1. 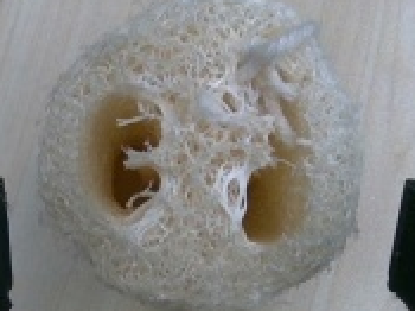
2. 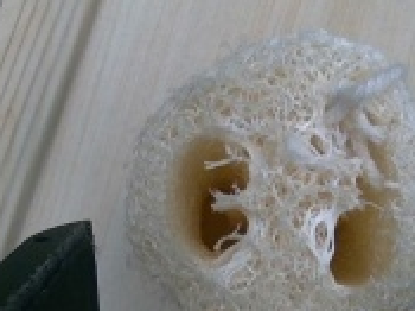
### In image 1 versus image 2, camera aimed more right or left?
right

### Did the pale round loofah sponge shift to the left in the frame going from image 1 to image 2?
no

